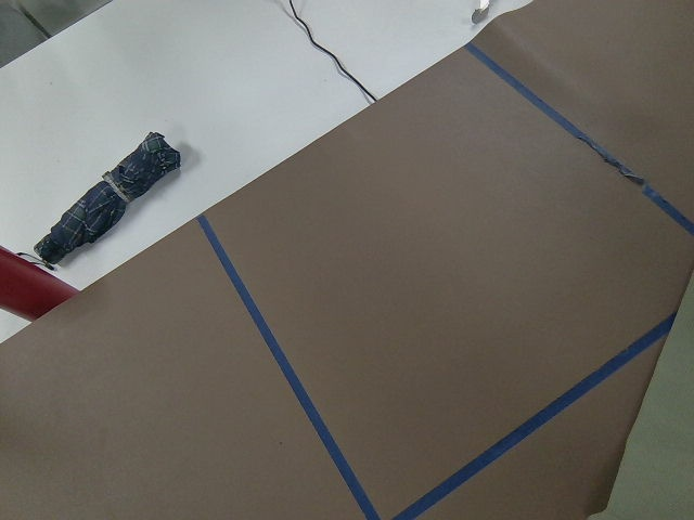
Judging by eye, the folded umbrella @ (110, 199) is 742mm from the camera.
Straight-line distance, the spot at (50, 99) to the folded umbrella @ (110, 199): 344mm.
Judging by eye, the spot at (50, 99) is 928mm from the camera.
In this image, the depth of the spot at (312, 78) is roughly 819mm.
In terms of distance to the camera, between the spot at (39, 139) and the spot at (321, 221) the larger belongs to the spot at (39, 139).
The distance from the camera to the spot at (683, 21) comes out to 594mm.
